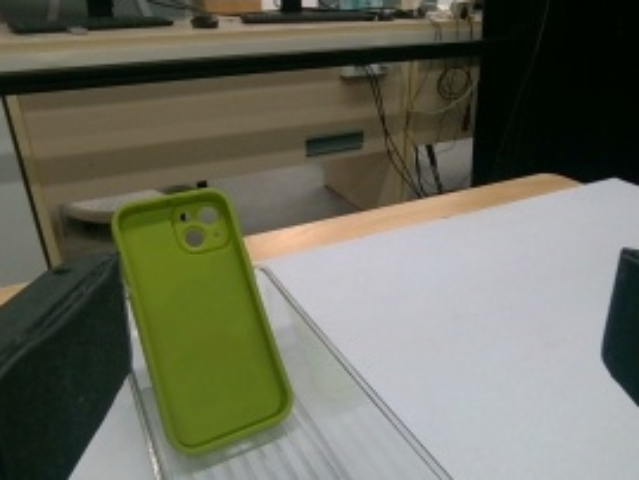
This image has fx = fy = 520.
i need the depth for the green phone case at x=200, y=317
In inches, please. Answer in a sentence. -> Seen from the camera, the green phone case at x=200, y=317 lies at a depth of 12.3 inches.
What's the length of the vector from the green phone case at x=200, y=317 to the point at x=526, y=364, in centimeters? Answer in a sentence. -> The distance of the green phone case at x=200, y=317 from the point at x=526, y=364 is about 22.6 centimeters.
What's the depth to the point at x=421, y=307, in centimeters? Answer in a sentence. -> From the viewpoint of this photo, the point at x=421, y=307 is 42.6 centimeters away.
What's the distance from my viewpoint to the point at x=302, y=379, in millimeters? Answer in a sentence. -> The range from the camera to the point at x=302, y=379 is 347 millimeters.
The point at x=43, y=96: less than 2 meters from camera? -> Yes
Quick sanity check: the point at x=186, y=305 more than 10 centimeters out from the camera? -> Yes
